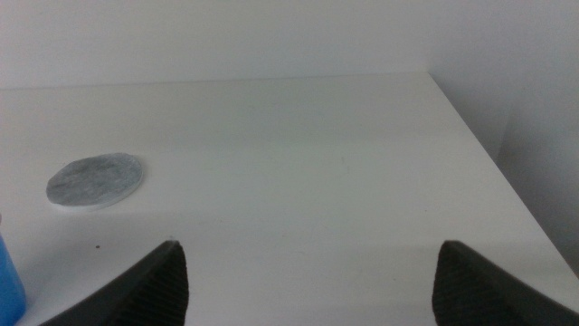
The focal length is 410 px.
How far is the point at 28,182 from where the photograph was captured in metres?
0.422

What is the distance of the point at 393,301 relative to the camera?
279 mm

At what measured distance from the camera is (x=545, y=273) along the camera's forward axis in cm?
29.4

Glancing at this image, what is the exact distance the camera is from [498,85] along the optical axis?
0.630m

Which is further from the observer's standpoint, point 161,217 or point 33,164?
point 33,164

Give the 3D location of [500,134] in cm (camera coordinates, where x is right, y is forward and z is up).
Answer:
(35.9, 68.0, 5.1)

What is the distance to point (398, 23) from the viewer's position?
57.6 cm

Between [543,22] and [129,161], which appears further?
[543,22]

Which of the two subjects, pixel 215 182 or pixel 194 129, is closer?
pixel 215 182

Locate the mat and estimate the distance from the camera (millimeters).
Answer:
[96,179], 412 millimeters

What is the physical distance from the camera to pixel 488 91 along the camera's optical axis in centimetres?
63.6

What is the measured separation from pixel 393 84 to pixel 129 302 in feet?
1.829

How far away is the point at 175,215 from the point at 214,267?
0.077 m

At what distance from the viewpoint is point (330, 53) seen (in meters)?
0.600

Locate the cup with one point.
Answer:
(9,281)

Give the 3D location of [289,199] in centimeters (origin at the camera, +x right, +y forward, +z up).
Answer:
(0.6, 37.6, -3.2)

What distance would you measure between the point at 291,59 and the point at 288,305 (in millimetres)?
411

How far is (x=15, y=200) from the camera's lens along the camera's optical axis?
396mm

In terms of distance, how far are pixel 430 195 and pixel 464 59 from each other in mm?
327
